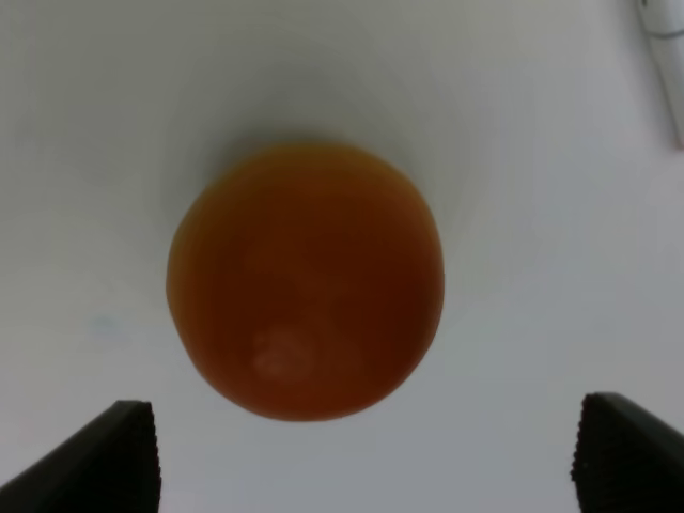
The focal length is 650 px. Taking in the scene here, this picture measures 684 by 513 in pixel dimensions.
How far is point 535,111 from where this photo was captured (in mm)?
167

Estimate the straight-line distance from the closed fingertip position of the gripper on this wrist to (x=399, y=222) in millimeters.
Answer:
42

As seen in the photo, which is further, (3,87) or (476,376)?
(476,376)

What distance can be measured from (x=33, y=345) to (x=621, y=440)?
0.156 metres

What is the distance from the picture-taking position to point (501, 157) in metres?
0.171

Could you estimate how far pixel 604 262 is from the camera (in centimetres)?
18.8

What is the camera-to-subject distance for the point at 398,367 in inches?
5.67

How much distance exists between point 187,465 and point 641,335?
0.487 feet

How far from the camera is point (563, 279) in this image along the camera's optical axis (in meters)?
0.189

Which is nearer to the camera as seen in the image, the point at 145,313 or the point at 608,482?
the point at 608,482

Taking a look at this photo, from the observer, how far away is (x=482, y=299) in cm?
19.0

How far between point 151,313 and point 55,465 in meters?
0.092

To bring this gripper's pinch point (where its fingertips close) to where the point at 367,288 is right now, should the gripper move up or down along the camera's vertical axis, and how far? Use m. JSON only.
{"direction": "up", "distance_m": 0.024}

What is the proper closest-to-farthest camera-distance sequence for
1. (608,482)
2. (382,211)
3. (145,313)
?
(608,482) → (382,211) → (145,313)

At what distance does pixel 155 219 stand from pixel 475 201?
0.085 m

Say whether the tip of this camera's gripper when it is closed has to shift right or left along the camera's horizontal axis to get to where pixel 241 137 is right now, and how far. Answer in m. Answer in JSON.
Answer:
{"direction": "left", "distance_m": 0.030}

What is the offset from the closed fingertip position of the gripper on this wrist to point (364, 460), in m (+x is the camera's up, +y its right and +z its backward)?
(-0.035, 0.002, -0.090)

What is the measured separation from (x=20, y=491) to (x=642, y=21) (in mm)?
162

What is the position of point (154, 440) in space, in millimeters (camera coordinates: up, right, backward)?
(-33, -36, -120)

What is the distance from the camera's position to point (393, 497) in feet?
0.729

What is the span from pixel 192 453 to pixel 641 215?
0.153 metres

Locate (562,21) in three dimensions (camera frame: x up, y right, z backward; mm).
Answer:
(58, 52, -158)

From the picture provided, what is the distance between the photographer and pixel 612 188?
0.178 meters

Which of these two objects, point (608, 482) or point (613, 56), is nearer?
point (608, 482)

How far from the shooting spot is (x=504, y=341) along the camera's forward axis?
0.197 metres

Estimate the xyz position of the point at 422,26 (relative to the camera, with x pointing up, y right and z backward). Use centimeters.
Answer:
(5.6, 1.8, -15.5)

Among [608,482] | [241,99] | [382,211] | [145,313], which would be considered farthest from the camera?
[145,313]
